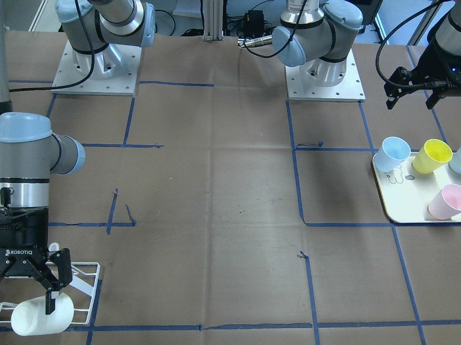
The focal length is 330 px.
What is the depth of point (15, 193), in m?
0.51
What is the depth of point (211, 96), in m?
1.07
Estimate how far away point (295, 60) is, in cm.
91.8
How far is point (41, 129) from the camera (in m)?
0.54
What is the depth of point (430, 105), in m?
0.73
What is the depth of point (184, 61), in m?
1.15
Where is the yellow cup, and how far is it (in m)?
(434, 153), 0.945 m
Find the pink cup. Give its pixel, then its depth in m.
(453, 199), 0.877 m
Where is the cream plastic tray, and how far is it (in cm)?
(406, 193), 92.2 cm
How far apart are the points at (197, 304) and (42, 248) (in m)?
0.36
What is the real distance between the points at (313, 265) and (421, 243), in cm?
29.6
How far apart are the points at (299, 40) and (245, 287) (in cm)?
64.8
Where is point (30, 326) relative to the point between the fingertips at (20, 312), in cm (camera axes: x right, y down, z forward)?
-1.0, 4.3, 4.2
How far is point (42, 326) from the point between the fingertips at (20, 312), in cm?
7.1
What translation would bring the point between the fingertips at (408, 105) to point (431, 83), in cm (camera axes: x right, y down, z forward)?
0.7, -2.9, -7.7
